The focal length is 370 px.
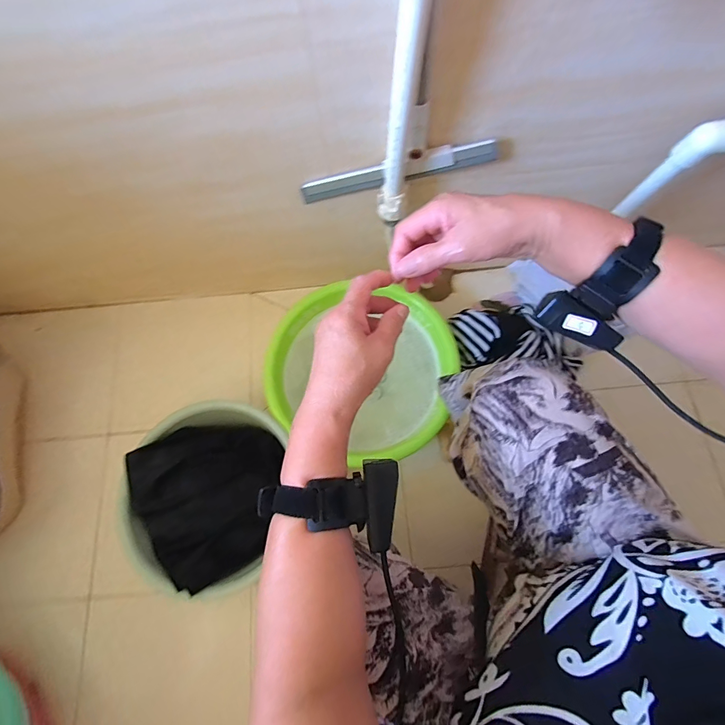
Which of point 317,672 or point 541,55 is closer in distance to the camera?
point 317,672

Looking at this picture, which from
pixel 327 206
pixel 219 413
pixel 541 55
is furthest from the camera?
pixel 219 413

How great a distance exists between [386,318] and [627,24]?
408 millimetres

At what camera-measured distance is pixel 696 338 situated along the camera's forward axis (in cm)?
28.0

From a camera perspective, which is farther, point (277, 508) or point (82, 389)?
point (82, 389)

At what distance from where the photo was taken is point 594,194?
0.580 meters

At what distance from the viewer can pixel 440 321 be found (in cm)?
67.6

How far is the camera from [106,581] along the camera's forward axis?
690mm

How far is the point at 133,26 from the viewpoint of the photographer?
368 millimetres

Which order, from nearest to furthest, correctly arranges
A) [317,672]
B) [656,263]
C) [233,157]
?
1. [317,672]
2. [656,263]
3. [233,157]

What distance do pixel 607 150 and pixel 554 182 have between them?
74mm

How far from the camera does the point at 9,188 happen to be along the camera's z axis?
0.609 meters

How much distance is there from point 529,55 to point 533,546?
53.2 centimetres

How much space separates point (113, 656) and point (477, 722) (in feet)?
2.383

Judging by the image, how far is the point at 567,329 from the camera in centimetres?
32.7

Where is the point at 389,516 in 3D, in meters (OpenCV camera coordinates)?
(0.022, 0.126, 0.301)

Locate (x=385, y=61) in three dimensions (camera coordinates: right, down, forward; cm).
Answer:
(2.4, -31.5, 38.6)

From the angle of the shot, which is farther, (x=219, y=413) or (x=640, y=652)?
(x=219, y=413)

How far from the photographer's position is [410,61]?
360 mm

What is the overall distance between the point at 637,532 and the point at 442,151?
1.626ft

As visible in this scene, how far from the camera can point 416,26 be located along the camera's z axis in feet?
1.082

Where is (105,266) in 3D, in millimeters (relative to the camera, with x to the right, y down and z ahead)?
(-528, -196, 758)

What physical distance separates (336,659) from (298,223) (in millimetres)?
606
